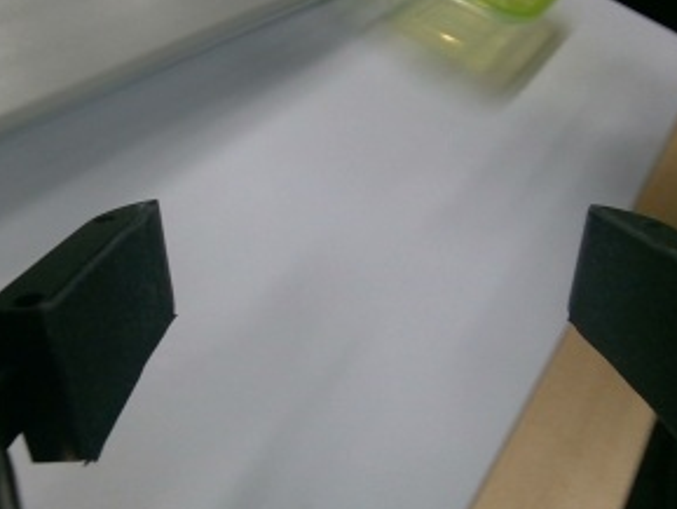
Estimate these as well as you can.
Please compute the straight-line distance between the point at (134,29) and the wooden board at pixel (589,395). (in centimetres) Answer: That's roughly 29 cm.
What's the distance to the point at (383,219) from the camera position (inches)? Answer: I'd estimate 10 in.
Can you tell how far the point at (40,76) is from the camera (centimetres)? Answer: Around 24 cm.
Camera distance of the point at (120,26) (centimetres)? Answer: 27 cm from the camera.
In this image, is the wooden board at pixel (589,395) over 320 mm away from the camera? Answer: no
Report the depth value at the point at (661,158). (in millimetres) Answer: Approximately 338 mm.
